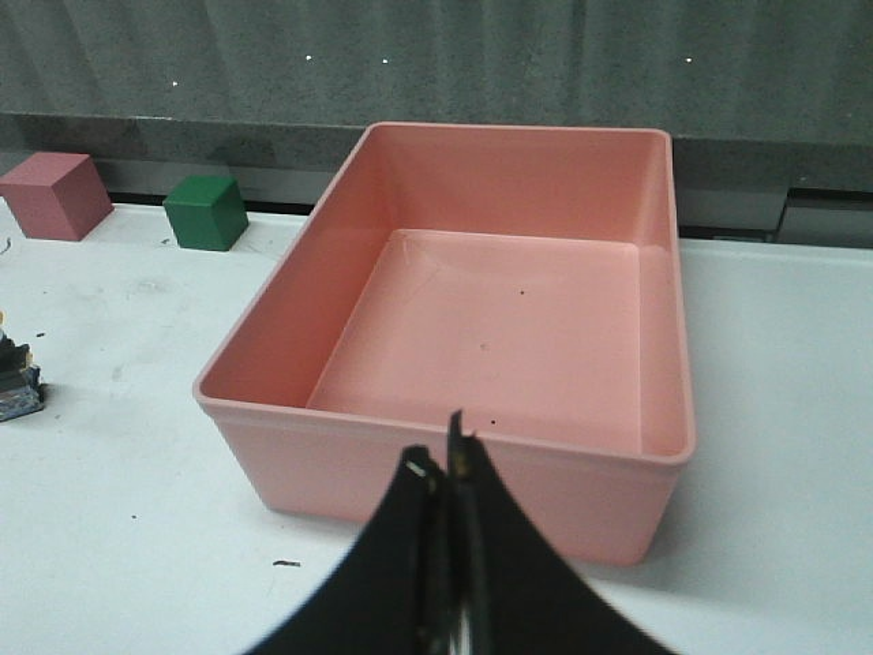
Which way along the image's horizontal axis does the green cube seen at column 205, row 208 need to go to meet the pink bin seen at column 486, row 272? Pick left or right.
[A] right
[B] left
A

If the pink cube seen at column 59, row 201 stays put, which way does the green cube seen at column 205, row 208 go to reach it, right or left?
[A] right
[B] left
B

The gripper's maximum opening is 5 centimeters. Is the green cube seen at column 205, row 208 narrow enough to go between the fingers?
[A] Yes
[B] No
B

